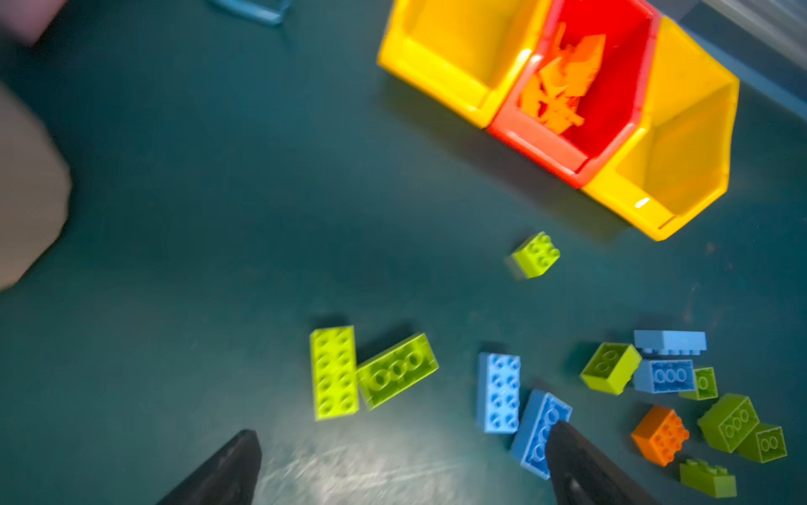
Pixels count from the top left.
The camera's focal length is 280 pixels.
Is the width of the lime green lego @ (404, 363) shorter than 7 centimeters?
Yes.
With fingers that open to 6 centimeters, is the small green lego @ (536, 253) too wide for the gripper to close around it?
No.
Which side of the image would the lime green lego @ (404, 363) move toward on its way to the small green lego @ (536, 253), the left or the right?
Right.
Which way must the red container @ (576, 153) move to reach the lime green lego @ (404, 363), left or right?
Left.
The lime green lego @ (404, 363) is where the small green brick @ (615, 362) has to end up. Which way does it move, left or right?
Left.
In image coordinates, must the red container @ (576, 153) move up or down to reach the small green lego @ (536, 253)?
Down.
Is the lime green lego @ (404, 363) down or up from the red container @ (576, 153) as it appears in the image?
Down.
